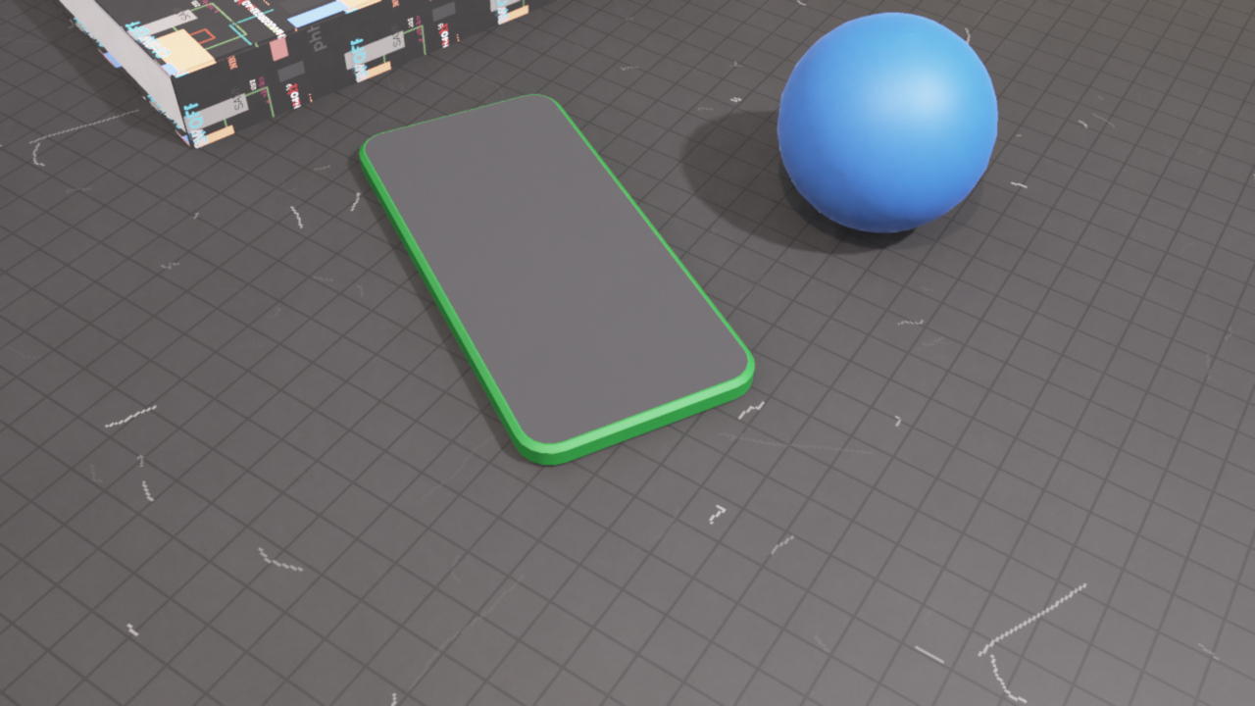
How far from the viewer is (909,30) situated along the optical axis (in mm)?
348

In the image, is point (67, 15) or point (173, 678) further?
point (67, 15)

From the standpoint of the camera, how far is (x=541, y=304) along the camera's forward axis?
0.35 m

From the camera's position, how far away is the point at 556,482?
31.7 cm

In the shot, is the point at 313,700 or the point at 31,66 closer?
the point at 313,700

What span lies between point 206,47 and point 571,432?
192 mm

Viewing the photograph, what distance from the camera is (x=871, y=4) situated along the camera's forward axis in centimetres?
48.4

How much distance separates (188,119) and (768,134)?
0.20 m

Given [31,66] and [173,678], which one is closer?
[173,678]

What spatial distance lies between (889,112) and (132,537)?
0.763ft

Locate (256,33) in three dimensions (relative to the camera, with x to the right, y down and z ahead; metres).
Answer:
(-0.125, -0.107, 0.404)

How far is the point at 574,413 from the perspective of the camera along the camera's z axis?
1.058 ft

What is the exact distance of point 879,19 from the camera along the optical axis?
35.5 centimetres

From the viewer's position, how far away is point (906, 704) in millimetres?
277

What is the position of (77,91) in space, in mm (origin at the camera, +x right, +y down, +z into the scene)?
(-196, -93, 427)

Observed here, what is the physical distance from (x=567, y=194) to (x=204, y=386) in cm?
12.6

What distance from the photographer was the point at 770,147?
418 mm

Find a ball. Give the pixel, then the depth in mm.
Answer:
[887, 123], 341 mm
